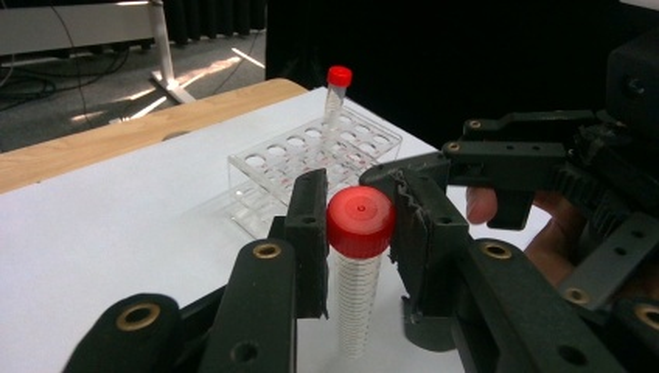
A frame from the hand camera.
What is the distance between the camera and the red-capped tube at <358, 263>? (Unit: meters) 0.096
In this picture, how far from the camera is point <157, 257>? (Unit: meters) 0.278
Verify: point <156, 67> has smaller depth from the camera than point <11, 241>. nope
